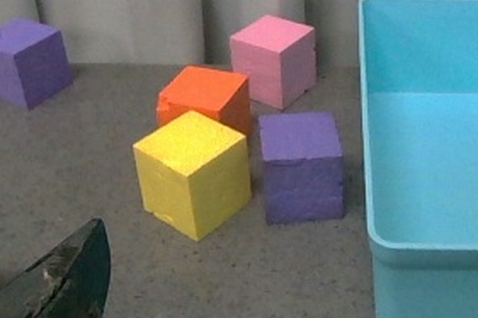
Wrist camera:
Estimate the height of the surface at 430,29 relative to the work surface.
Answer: Its height is 7.0 cm.
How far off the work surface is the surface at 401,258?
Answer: It's 9.1 cm up.
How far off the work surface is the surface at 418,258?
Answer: Its height is 9.2 cm.
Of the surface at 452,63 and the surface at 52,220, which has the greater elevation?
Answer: The surface at 452,63 is higher.
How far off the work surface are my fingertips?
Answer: The drop is 27.3 cm.
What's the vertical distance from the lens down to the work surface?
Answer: It's 34.3 cm up.
